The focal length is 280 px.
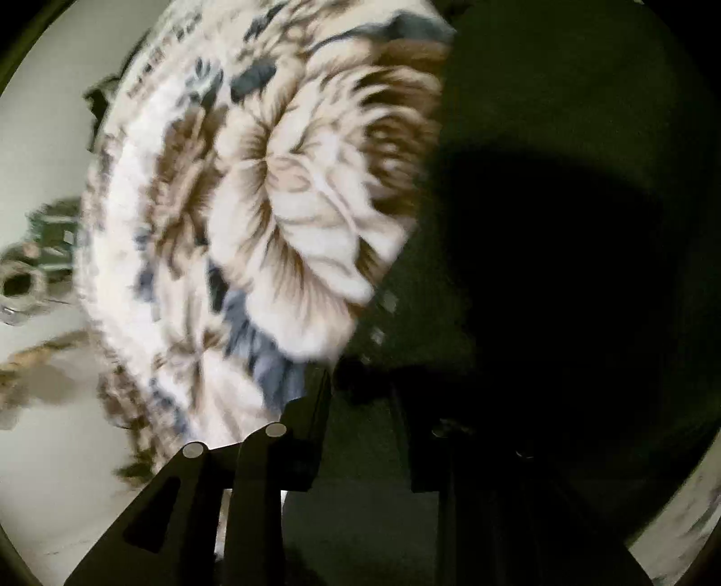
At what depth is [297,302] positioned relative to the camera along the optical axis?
0.159 m

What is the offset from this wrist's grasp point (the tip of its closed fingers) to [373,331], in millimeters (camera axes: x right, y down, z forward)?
(5, -24, 13)

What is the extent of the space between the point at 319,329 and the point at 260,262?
2.27 inches

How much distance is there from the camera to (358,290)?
144 millimetres

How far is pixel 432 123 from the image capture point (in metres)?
0.118

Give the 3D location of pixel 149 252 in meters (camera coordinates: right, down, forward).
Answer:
(-0.219, -0.056, 0.231)

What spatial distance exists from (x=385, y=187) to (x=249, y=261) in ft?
0.315

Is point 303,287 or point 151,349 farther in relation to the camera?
point 151,349

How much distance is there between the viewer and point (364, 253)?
0.464 feet

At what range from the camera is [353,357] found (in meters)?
0.146

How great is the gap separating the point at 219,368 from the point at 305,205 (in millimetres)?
133

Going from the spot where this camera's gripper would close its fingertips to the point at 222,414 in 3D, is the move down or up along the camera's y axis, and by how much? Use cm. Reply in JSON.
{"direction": "down", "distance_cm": 4.9}

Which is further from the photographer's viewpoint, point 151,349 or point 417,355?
point 151,349

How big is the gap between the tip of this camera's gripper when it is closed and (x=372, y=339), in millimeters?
25

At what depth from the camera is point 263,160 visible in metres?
0.160

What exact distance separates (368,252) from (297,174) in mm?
66

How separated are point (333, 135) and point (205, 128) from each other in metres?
0.136

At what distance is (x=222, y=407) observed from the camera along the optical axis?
0.196m

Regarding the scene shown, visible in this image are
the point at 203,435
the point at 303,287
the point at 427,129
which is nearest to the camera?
the point at 427,129

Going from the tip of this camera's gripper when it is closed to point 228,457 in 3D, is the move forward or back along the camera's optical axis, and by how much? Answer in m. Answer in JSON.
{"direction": "back", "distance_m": 0.058}

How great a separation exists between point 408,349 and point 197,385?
0.606ft

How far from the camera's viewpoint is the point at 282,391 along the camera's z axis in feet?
0.552

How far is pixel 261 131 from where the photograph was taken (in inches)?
6.26

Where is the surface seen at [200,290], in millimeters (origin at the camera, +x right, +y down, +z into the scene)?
(-122, -12, 194)

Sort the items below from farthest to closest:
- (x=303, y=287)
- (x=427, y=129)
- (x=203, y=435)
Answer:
(x=203, y=435)
(x=303, y=287)
(x=427, y=129)

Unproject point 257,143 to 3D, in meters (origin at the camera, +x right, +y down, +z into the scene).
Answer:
(-0.070, -0.110, 0.161)

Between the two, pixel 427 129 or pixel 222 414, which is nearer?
pixel 427 129
